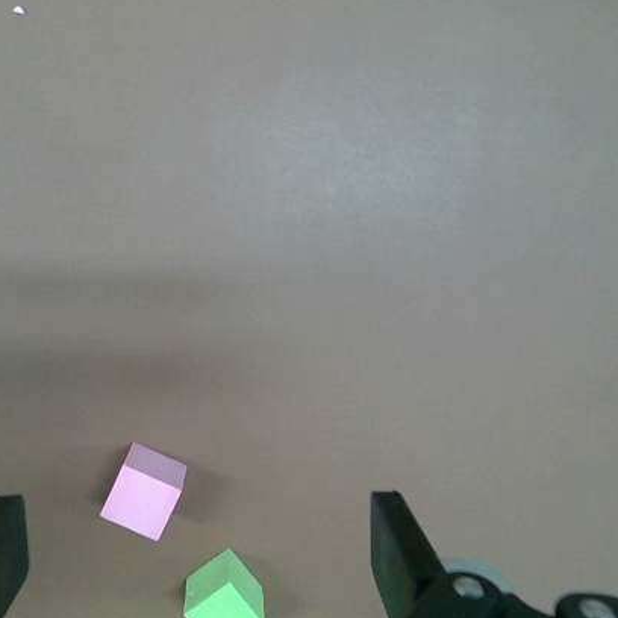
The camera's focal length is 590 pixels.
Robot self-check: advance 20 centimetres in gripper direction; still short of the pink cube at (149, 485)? Yep.
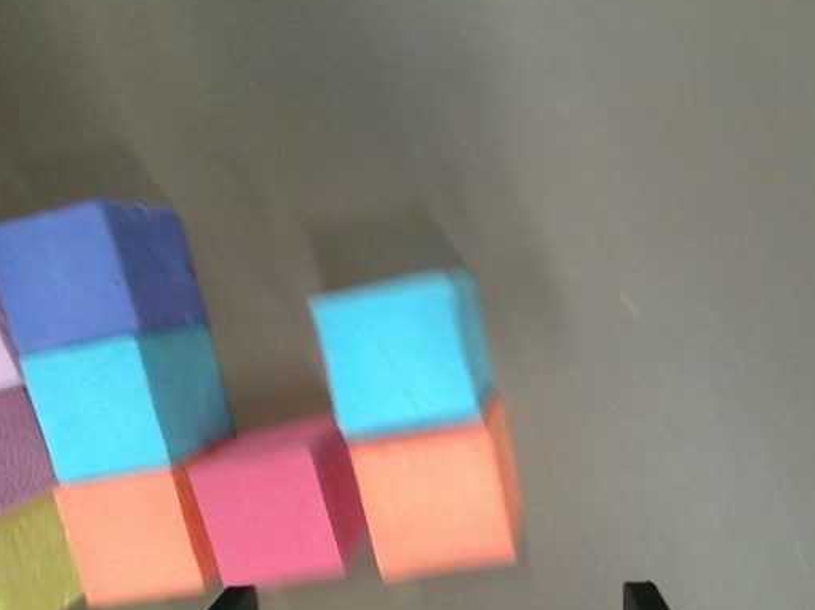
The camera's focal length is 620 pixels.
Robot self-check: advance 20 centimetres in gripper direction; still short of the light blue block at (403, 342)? Nope.
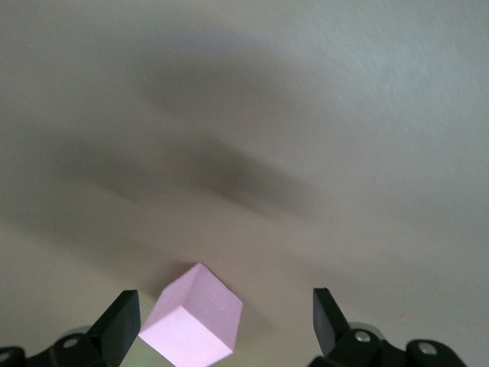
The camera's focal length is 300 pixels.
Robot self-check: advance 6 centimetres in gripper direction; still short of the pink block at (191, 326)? Yep.
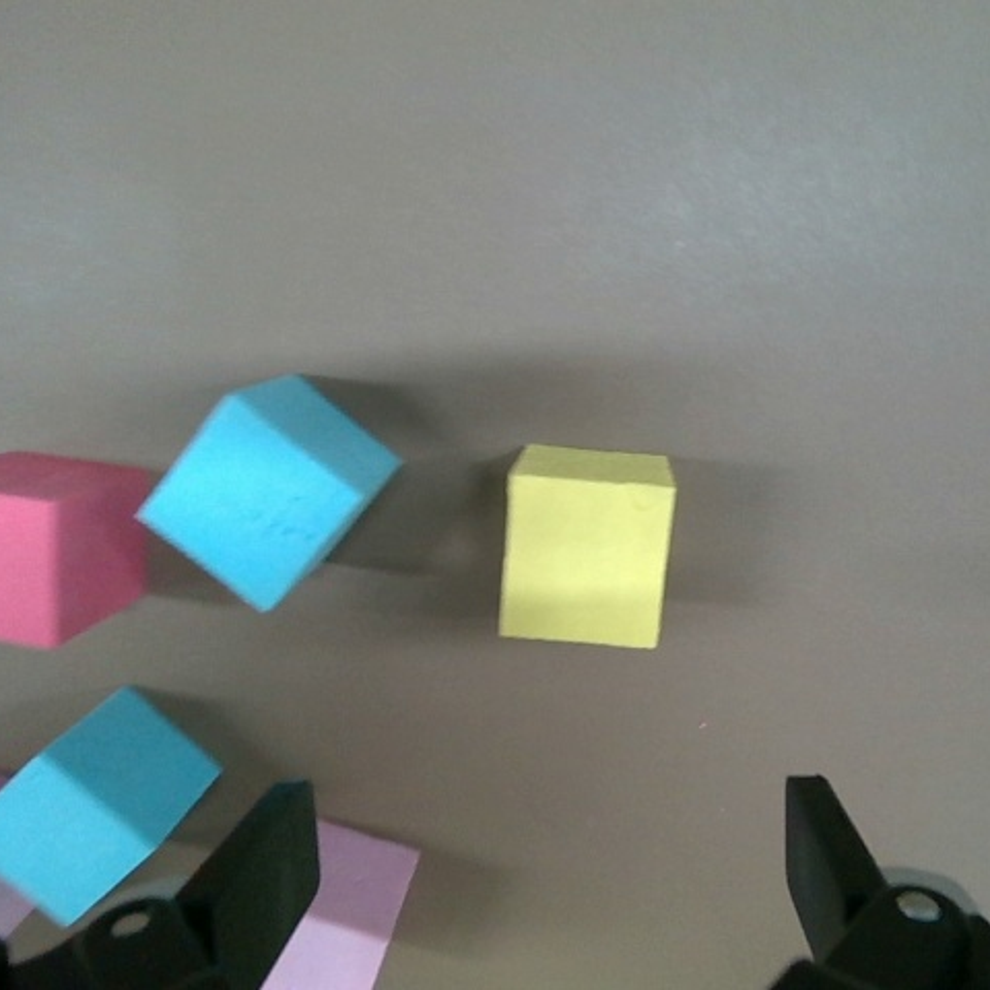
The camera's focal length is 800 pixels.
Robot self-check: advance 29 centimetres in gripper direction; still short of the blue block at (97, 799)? Nope.
